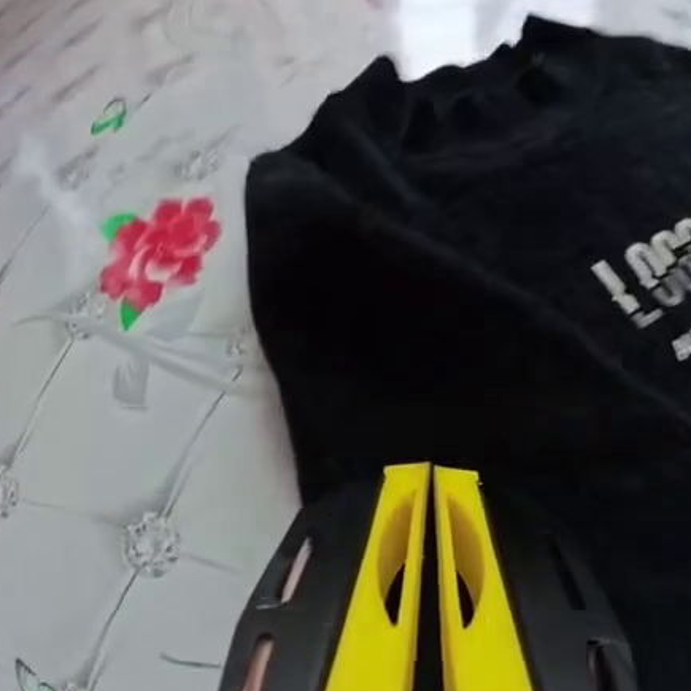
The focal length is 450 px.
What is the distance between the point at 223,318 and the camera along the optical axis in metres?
0.224

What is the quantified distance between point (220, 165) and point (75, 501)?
7.90 inches

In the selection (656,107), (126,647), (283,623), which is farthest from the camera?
(656,107)

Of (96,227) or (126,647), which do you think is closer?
(126,647)

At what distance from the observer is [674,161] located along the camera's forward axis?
0.213m

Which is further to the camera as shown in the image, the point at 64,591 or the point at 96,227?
the point at 96,227

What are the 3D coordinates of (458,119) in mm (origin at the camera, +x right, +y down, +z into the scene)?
(56, -130, 238)

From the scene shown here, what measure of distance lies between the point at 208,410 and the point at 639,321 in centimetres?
20.4

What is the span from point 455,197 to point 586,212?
0.067 meters

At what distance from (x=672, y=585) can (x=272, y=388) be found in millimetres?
194

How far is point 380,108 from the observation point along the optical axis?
242 mm

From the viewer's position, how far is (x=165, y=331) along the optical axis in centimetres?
22.8

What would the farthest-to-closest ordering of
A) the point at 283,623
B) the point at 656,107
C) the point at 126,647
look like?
the point at 656,107, the point at 126,647, the point at 283,623

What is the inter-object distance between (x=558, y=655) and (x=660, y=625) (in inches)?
4.71

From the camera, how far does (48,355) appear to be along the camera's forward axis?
239 millimetres

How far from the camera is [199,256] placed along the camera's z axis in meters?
0.241

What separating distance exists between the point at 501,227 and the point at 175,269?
0.550 ft

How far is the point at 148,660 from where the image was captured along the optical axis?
16.9 cm

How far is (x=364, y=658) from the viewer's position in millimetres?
61

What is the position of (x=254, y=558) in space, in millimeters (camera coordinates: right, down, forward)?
(-43, 89, 179)

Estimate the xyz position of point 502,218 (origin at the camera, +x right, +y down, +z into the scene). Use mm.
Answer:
(72, -64, 208)

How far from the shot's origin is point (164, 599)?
17.8 centimetres

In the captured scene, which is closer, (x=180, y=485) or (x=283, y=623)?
(x=283, y=623)
